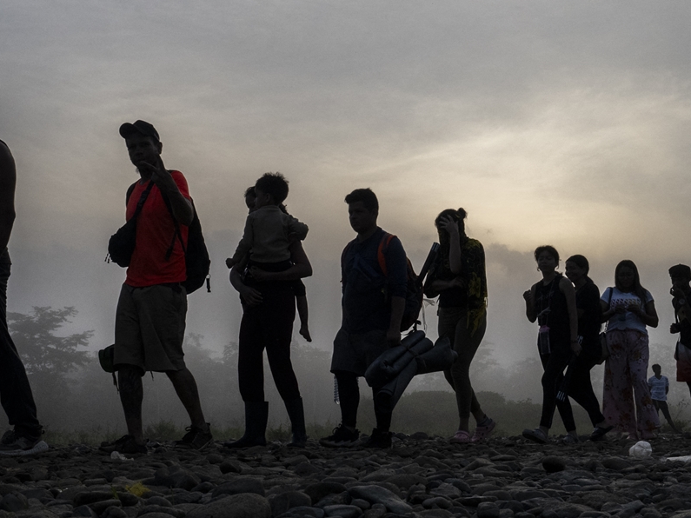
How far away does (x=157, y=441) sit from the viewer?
8.04 m

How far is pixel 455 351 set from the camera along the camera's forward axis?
7841 mm

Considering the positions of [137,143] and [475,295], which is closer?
[137,143]

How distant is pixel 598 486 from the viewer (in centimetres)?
533

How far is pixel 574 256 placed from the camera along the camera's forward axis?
9.76 meters

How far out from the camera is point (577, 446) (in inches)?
342

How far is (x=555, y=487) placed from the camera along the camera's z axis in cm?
530

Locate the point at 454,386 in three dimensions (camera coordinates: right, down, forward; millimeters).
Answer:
(1024, 1193, 8717)

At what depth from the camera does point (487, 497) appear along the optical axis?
467cm

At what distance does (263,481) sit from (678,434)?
941 centimetres

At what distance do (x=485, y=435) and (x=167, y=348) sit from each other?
3.54m

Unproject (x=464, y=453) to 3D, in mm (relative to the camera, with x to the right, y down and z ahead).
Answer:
(986, 1599, 7655)

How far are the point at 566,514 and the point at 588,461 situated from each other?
263cm

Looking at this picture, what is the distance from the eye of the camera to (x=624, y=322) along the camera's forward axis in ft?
33.1

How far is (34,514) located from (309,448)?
376 cm

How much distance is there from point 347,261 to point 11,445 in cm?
286

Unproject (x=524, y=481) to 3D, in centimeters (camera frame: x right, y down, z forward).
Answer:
(109, 135, 560)

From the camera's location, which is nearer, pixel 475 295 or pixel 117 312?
pixel 117 312

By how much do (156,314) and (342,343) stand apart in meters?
1.58

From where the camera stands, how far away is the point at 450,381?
8.64 meters
